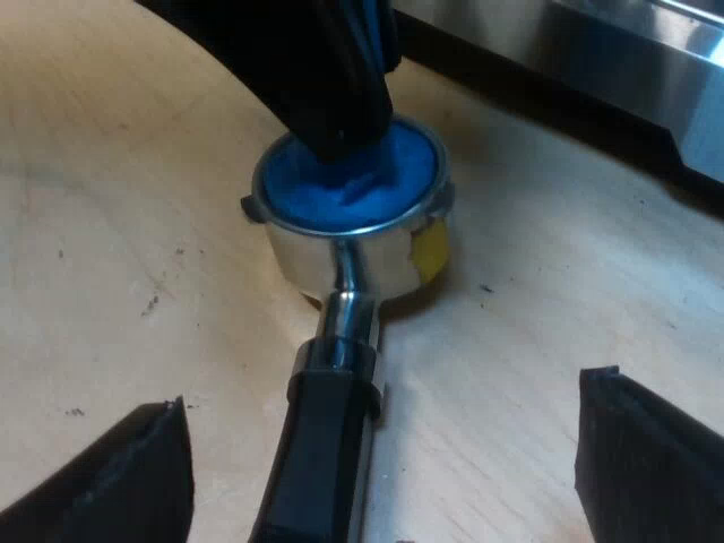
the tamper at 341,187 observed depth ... 19.1 cm
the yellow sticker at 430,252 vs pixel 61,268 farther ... Pixel 61,268
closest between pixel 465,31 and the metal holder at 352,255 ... The metal holder at 352,255
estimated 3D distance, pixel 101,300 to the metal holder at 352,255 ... 9.2 cm
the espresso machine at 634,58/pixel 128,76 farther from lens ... Pixel 128,76
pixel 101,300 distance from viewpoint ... 22.9 cm
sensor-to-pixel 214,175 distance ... 26.3 cm
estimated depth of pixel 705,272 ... 23.0 cm
